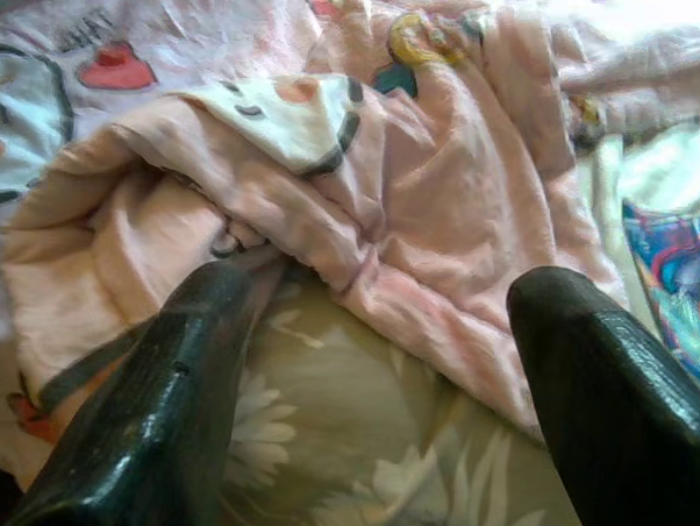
Query: distance camera point [242, 340]
A rough figure will do. Tell me briefly.
Result: 93 mm.
Query: Find the distance between point [215, 90] and the camera. A rough figure will do. Tell me briefly.
Result: About 271 mm.
Query: Say which is more distant from the camera: point [184, 113] or point [238, 354]. Answer in a sentence.
Result: Point [184, 113] is the more distant one.
Query: Under 100 mm from the camera, point [305, 268]?
Result: No.
Query: Point [459, 467] is less than 400 mm from camera, true?
Result: Yes.
